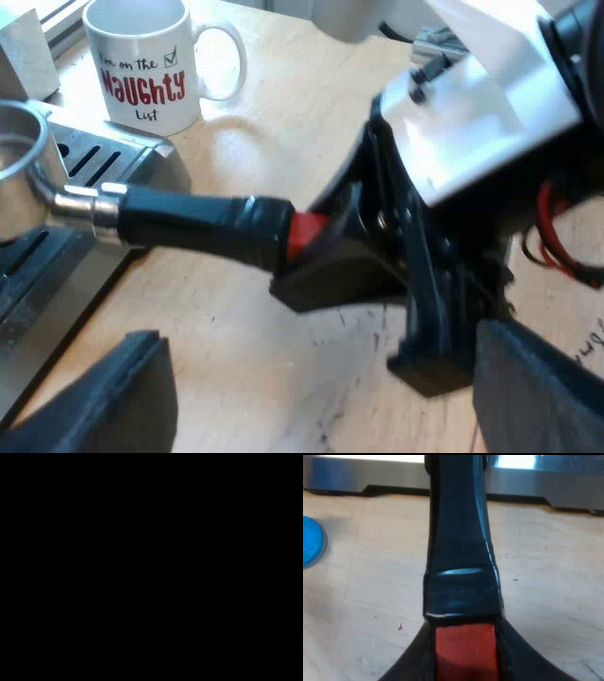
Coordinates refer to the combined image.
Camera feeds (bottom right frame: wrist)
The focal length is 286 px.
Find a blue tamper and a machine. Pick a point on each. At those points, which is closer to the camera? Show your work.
Blue tamper: at (310, 546), depth ~ 25.0 cm
Machine: at (538, 478), depth ~ 22.1 cm
Comparison: 22.1 < 25.0
Answer: machine
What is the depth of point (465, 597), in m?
0.088
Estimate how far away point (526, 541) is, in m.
0.254
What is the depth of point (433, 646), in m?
0.089
